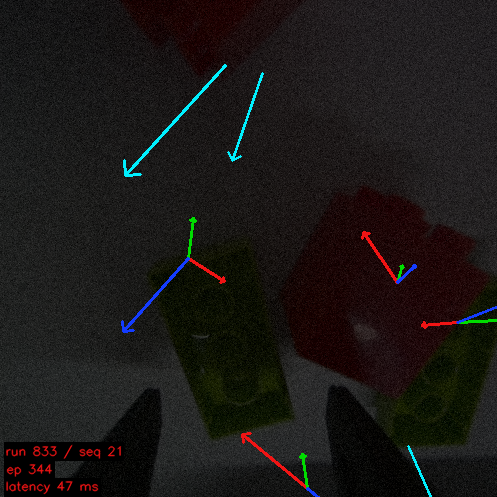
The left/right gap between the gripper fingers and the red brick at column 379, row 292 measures three centimetres right.
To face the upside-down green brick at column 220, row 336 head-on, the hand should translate one centimetre left and two centimetres up.
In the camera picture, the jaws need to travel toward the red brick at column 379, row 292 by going up.
